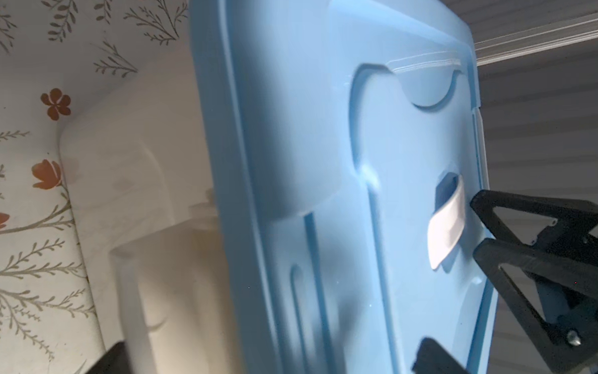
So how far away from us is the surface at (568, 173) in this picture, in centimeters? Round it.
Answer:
~70 centimeters
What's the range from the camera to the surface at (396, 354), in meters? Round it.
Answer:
~0.12 meters
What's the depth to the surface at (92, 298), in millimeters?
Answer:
~202 millimeters
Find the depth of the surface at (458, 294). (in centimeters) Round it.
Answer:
~21 centimeters
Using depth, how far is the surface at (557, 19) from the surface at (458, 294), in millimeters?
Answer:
~688 millimeters
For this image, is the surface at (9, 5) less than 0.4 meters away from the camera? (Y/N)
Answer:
Y
